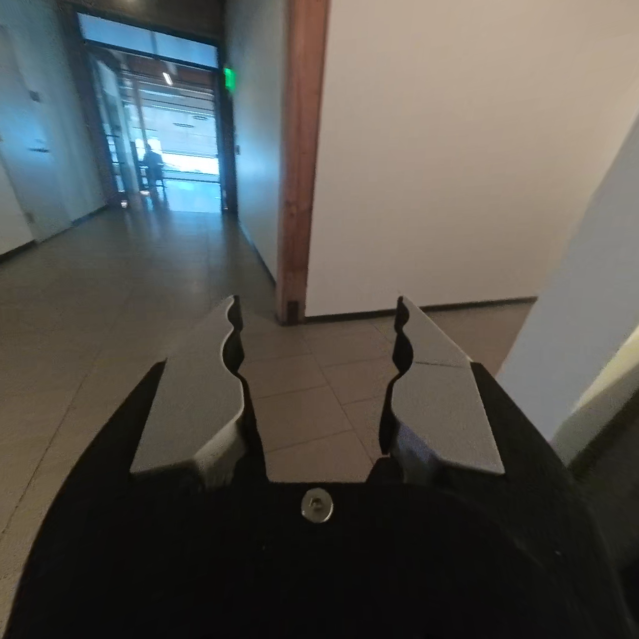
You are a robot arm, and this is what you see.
Please report how much more distance separates the camera from the surface at (202, 248) than from the surface at (275, 448).
(A) 242 cm
(B) 121 cm
A
the depth at the surface at (447, 253)?
(A) 134 cm
(B) 224 cm
B
Quick one: depth of the surface at (368, 262)?
(A) 201 cm
(B) 68 cm
(C) 345 cm
(D) 117 cm
A
Along the viewing direction, how far away is the surface at (61, 430)?
(A) 188 cm
(B) 41 cm
(C) 113 cm
(D) 68 cm
C
Find the distance between the surface at (200, 300) and the camera.
(A) 114 cm
(B) 230 cm
B
What's the range from the camera to the surface at (59, 257)?
(A) 283 cm
(B) 540 cm
A
